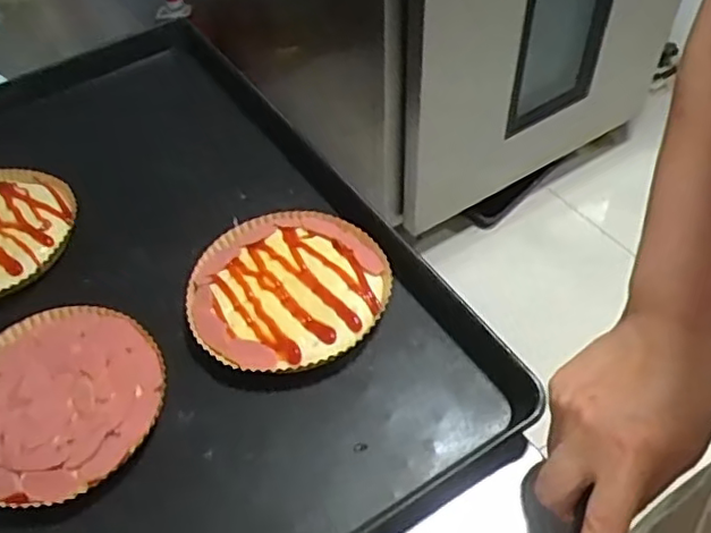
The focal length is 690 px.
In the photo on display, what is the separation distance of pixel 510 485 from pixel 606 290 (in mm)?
1534

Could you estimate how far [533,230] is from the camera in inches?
70.01

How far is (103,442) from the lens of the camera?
441 millimetres

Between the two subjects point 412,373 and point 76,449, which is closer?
point 76,449

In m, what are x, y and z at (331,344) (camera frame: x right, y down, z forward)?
(-0.017, 0.055, 0.484)

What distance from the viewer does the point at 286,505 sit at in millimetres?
431

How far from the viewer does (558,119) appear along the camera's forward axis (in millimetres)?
1664

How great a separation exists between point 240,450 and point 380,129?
3.272ft

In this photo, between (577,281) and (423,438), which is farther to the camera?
(577,281)

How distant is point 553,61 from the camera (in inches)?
56.17

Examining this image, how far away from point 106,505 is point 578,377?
0.288 metres

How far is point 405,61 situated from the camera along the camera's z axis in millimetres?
1202

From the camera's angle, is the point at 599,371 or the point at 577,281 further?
the point at 577,281

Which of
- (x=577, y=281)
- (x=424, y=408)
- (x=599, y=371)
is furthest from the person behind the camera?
(x=577, y=281)

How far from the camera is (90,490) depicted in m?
0.416

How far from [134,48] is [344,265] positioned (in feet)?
1.181

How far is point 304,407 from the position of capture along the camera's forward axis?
467 mm

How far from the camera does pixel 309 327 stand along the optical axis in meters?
0.496

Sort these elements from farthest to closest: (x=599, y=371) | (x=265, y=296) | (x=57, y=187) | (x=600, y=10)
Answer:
(x=600, y=10)
(x=57, y=187)
(x=265, y=296)
(x=599, y=371)

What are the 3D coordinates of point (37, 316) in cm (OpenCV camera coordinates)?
(-23.8, 3.8, 50.7)

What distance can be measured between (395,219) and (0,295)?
1120mm

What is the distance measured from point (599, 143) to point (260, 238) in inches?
58.31

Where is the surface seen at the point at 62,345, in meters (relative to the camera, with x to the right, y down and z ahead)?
(-0.210, 0.057, 0.486)
